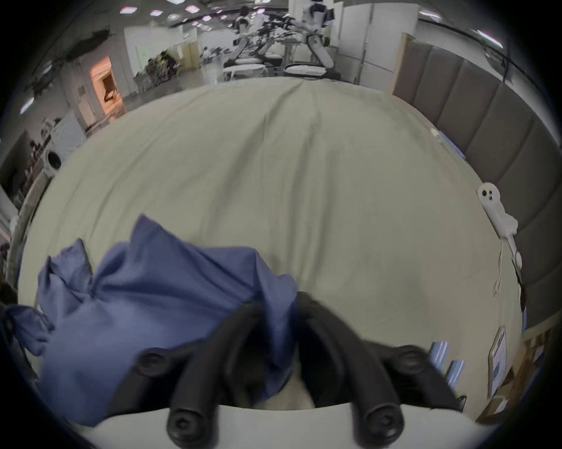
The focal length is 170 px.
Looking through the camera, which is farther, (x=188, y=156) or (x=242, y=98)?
(x=242, y=98)

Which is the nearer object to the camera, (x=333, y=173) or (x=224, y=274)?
(x=224, y=274)

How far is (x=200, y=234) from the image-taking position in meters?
0.14

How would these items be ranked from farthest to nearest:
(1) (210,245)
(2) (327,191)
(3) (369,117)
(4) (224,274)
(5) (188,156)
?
(3) (369,117) > (5) (188,156) > (2) (327,191) > (1) (210,245) > (4) (224,274)

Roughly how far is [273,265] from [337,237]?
6.0cm

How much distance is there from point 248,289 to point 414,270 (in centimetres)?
15.1

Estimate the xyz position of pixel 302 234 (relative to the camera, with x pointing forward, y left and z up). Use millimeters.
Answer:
(139, -18, -9)

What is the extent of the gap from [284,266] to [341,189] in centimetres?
10.3

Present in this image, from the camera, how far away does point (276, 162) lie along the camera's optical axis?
18.6 centimetres

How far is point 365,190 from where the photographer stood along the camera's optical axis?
0.17m

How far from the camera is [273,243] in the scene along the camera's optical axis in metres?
0.14

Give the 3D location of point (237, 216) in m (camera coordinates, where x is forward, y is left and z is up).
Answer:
(0.146, 0.039, 0.007)

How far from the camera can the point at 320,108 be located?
0.963ft

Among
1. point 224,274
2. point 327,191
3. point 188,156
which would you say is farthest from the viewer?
point 188,156

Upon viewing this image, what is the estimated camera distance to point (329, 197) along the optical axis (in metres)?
0.16

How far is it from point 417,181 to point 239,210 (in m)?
0.25

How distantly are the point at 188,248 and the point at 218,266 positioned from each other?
2.7 cm

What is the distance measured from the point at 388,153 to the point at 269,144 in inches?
7.48

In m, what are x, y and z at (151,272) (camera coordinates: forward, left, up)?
(0.092, 0.093, -0.034)

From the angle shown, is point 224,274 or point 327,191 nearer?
point 224,274

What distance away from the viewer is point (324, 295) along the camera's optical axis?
11.5cm

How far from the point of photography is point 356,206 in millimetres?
158

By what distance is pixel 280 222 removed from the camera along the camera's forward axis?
14.5 cm
